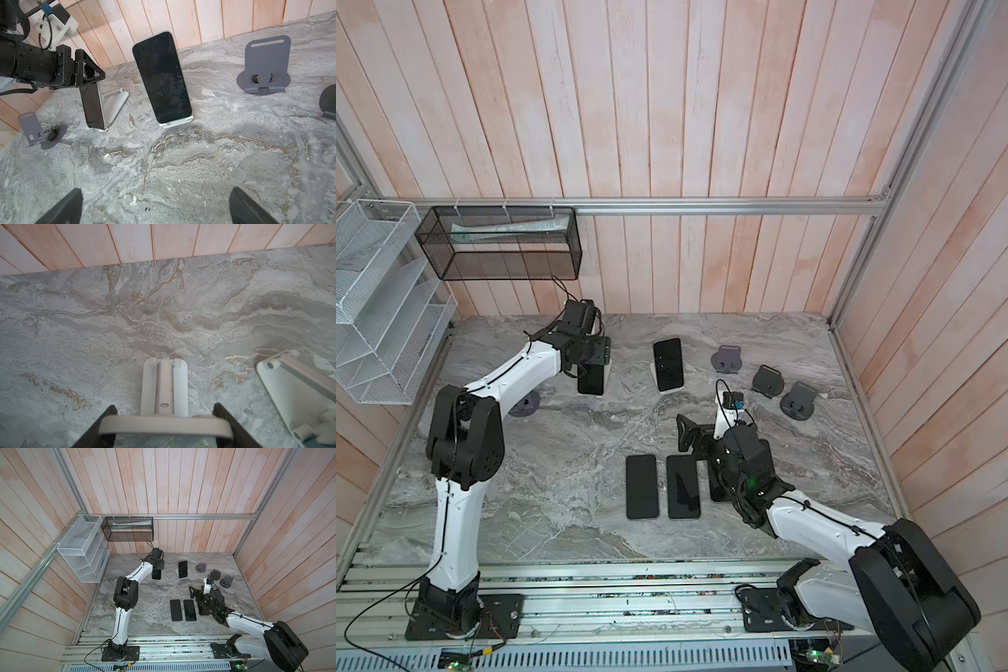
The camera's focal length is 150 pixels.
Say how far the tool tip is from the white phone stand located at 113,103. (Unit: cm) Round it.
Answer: ~37 cm
